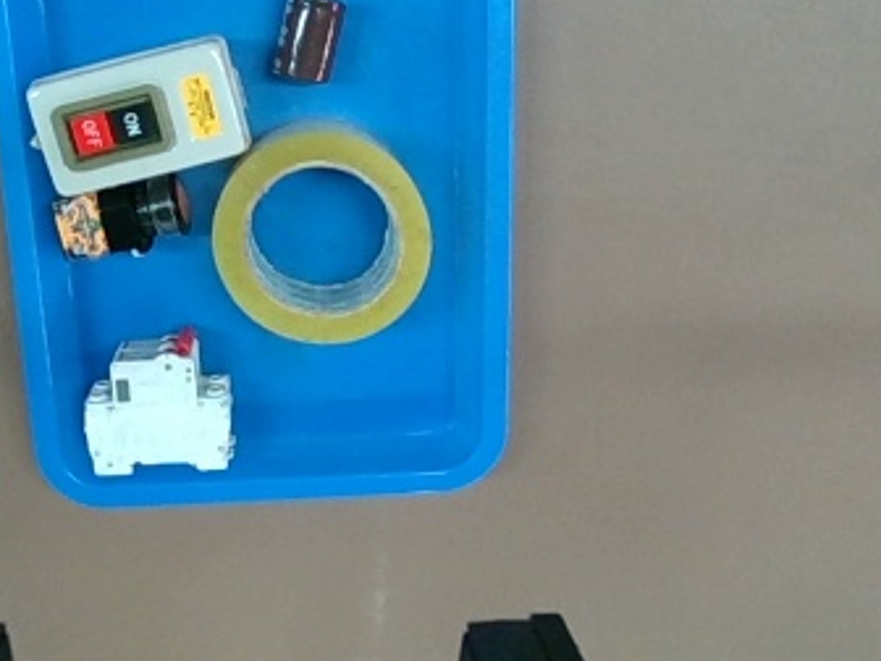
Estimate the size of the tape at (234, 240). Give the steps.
True size ≈ 11.3 cm
Edge pixels: (322, 124), (322, 342)
Apparent size = 342 − 124 = 218 px
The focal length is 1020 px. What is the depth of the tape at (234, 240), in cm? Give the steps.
Distance = focal length × true size / apparent size = 1020 × 11.3 / 218 = 52.9 cm
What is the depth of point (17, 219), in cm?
52.6
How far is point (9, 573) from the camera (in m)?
0.620
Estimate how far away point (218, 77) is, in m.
0.487
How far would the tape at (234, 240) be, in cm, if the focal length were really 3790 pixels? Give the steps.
Distance = focal length × true size / apparent size = 3790 × 11.3 / 218 = 196.5 cm
